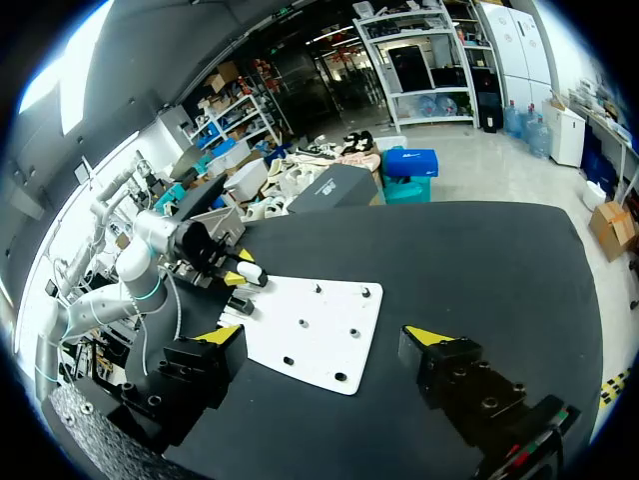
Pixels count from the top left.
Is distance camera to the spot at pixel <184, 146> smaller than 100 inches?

No.

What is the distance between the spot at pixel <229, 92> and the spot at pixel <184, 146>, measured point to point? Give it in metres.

Roughly 1.971 metres.

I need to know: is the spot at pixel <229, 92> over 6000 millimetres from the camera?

No.

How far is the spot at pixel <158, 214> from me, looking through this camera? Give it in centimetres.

Maybe 38.1 centimetres.

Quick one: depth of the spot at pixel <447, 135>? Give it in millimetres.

Around 2018 millimetres.

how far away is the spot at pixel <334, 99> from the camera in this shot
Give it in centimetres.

It's 350.1 centimetres away.

